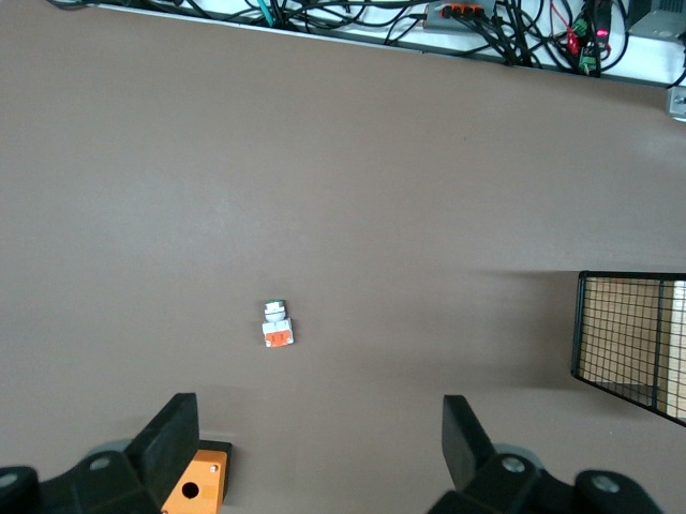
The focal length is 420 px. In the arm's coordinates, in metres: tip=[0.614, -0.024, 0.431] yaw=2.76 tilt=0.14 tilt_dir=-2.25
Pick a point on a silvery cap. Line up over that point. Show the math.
Silvery cap: at (276, 308)
Going straight down, the gripper lands at: (328, 318)
Error right in the image: about -0.071 m
Error up in the image: about 0.018 m
Image right, in the arm's axes = (cos(yaw), sin(yaw)) = (cos(2.76), sin(2.76)) = (-0.928, 0.372)
Image up, in the arm's axes = (-sin(yaw), cos(yaw)) = (-0.372, -0.928)
Move = error right * image right + error up * image up = -0.071 * (-0.928, 0.372) + 0.018 * (-0.372, -0.928) = (0.059, -0.043) m
Target = tip + move = (0.614, -0.024) + (0.059, -0.043) = (0.673, -0.067) m
Length of the move = sqrt(0.059^2 + (-0.043)^2) = 0.073 m
Lined up before moving (within 0.02 m)? 0.073 >= 0.02, so no
